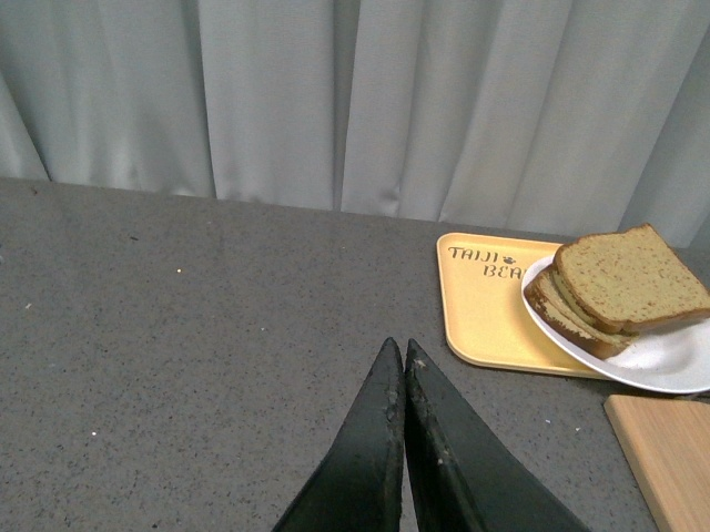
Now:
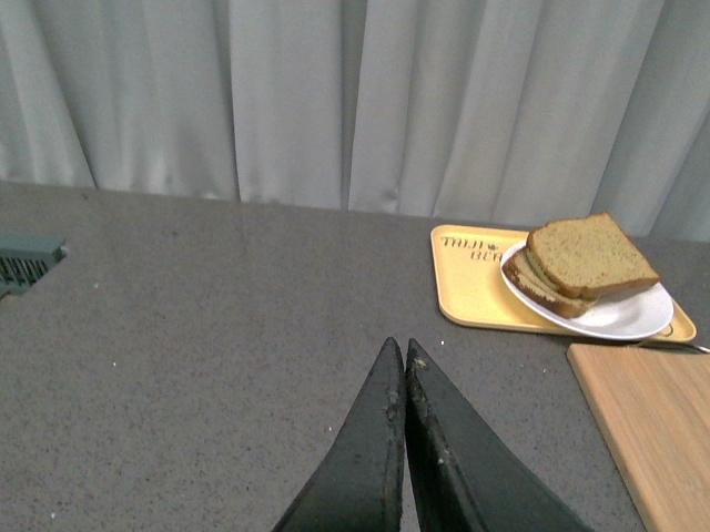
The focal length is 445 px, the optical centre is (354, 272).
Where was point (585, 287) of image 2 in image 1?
[628, 321]
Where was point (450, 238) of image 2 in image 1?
[460, 249]
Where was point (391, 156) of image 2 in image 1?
[391, 151]
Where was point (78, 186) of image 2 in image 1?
[27, 178]
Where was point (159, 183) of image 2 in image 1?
[121, 176]
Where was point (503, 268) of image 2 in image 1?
[524, 292]
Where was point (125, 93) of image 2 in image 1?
[78, 70]
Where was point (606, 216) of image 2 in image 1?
[649, 230]
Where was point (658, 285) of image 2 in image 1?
out of view
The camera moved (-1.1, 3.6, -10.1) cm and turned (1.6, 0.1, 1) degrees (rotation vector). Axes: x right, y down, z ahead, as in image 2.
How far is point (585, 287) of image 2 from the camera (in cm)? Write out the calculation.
In image 1: (628, 321)
Lens distortion: small
Without the rotation = (628, 321) rotated by (-1.6, -0.1, -1) degrees = (629, 329)
Shift in x = 629 - 585 = 44 px
Pixels from centre = 629 - 354 = 275 px
Depth = (focal length * move right - pixels from centre * move ahead) / shift = (445 * (-1.1) - 275 * (-10.1)) / 44 = (-489.5 - (-2777.5)) / 44 = 2288 / 44 = 52.0 cm
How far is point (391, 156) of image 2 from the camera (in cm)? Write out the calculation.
In image 1: (391, 151)
Lens distortion: small
Without the rotation = (391, 151) rotated by (-1.6, -0.1, -1) degrees = (388, 164)
Shift in y = 164 - 156 = 8 px, too small to triangulate
Estimated depth ≈ 69.1 cm
